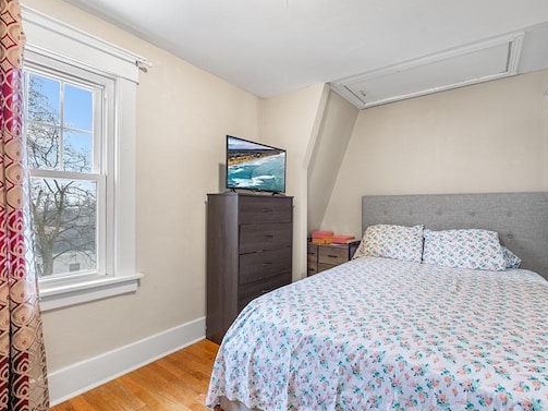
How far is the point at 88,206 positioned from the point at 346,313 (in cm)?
180

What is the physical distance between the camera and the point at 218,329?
251cm

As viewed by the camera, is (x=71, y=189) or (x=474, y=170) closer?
(x=71, y=189)

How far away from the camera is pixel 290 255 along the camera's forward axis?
289 centimetres

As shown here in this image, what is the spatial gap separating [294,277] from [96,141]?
208cm

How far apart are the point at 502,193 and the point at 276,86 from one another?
2.34m

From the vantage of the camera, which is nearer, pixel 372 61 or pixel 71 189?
pixel 71 189

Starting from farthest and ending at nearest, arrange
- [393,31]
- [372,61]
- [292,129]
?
[292,129] → [372,61] → [393,31]

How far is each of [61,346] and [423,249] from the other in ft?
9.11

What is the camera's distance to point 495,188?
256 centimetres

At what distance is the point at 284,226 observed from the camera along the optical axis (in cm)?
283

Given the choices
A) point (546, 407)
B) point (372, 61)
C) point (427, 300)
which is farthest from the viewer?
point (372, 61)

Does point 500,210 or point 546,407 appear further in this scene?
point 500,210

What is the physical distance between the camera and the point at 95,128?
2.08 m

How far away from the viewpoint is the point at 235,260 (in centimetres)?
237

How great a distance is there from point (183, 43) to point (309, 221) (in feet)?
7.11

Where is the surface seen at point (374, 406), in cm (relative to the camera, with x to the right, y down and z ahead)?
(37, 74, 104)

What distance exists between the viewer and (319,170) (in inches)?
128

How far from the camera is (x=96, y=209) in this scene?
2076 millimetres

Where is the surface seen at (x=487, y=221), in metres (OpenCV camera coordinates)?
(1.95, 0.15, 2.50)

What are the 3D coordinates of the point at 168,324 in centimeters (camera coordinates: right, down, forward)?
(-83, 95, 239)

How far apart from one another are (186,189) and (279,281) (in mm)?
1189

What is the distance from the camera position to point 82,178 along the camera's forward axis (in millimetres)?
1995
